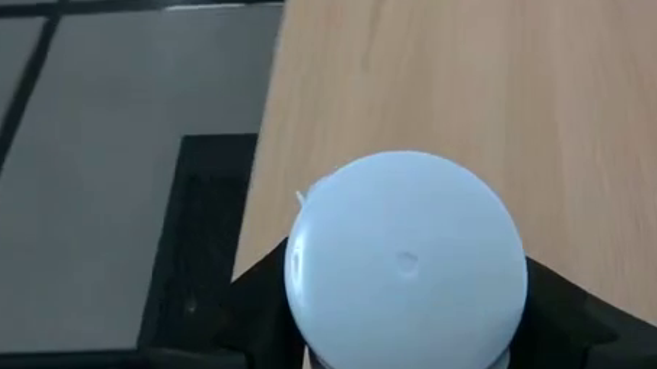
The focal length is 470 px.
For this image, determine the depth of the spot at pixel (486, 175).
19.7 centimeters
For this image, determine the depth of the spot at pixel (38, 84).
156.2 centimeters
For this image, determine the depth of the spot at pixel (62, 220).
132.1 centimeters
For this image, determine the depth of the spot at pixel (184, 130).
134.5 centimeters
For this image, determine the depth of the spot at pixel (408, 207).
8.0 centimeters
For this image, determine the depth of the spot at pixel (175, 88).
141.2 centimeters
